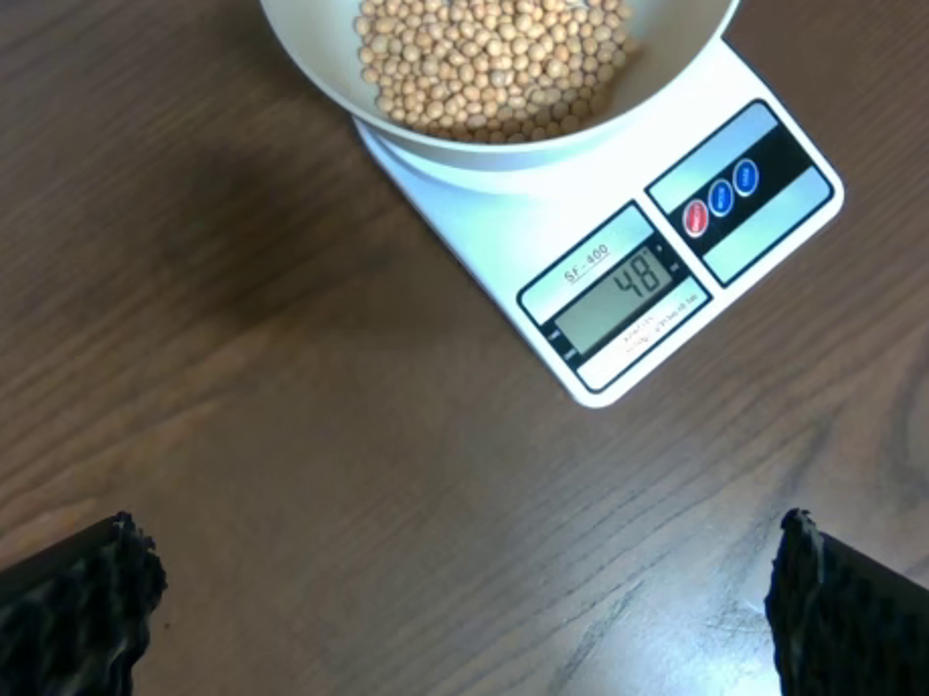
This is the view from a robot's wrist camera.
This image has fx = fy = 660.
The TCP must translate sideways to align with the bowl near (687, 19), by 8 centimetres right.
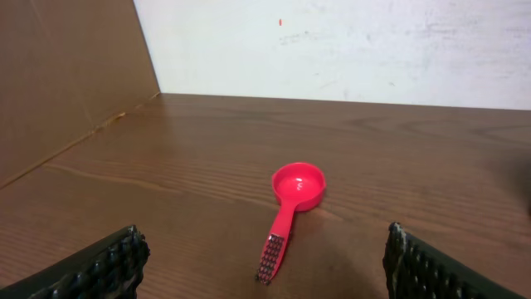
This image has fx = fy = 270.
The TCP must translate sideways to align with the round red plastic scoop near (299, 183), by 4 centimetres right.
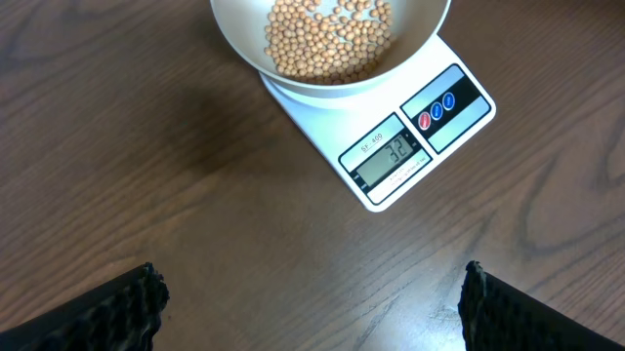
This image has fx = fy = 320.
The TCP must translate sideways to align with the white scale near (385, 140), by 6 centimetres right.
